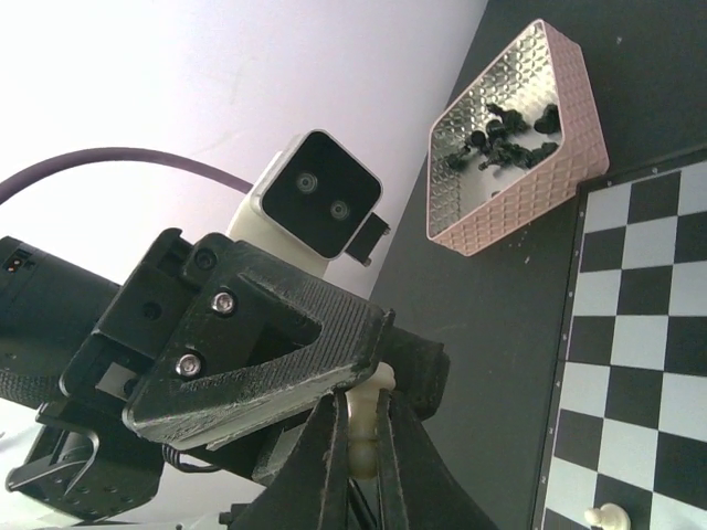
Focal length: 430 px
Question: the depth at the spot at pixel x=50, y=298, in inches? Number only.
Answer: 7.1

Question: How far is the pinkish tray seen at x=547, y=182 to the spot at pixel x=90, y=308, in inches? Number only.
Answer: 12.9

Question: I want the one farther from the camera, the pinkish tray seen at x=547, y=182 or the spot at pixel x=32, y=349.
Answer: pinkish tray seen at x=547, y=182

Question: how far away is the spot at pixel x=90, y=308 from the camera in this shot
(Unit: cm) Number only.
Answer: 18.8

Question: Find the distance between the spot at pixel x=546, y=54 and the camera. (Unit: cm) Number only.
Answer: 42.6

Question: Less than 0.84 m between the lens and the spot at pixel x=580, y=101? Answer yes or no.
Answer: Yes

